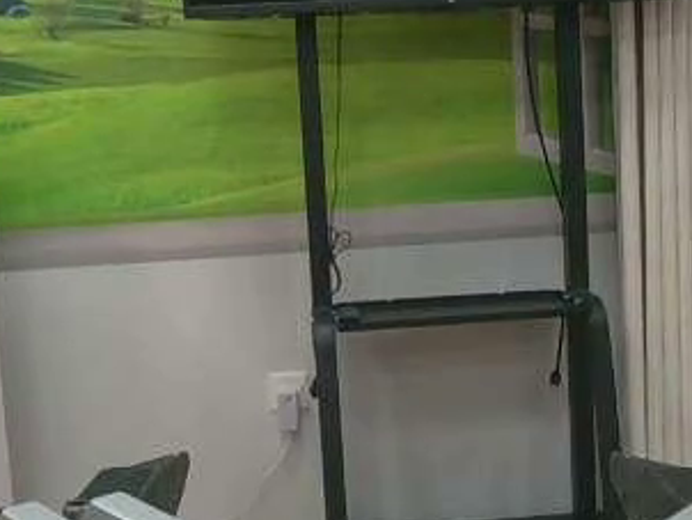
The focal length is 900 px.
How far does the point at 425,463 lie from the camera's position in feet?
6.47

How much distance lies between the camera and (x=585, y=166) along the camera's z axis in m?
1.79

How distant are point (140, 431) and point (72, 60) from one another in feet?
2.65

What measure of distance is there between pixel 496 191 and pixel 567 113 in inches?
9.12

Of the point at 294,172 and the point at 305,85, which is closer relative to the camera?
the point at 305,85

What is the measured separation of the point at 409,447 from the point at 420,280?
1.218ft

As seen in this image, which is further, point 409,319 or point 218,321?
point 218,321

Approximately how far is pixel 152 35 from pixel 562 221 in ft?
3.05

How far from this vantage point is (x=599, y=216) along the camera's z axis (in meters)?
1.92

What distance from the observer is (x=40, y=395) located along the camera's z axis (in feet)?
6.41

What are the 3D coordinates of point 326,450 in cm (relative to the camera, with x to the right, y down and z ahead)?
(-3.6, 35.4, 166.4)

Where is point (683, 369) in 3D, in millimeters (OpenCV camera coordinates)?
(682, 223, 1798)

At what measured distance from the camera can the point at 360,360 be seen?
1.95 metres

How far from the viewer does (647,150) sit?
176.2 centimetres

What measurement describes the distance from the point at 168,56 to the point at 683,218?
110.2 cm

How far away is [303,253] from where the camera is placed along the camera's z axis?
6.314ft

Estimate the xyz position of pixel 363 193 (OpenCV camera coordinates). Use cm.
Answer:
(3.7, -14.1, 191.2)

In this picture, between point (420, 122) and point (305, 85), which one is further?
point (420, 122)

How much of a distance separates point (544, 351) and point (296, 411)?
55.2 cm

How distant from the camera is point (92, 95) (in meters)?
1.89

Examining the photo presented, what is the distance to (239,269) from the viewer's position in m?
1.93
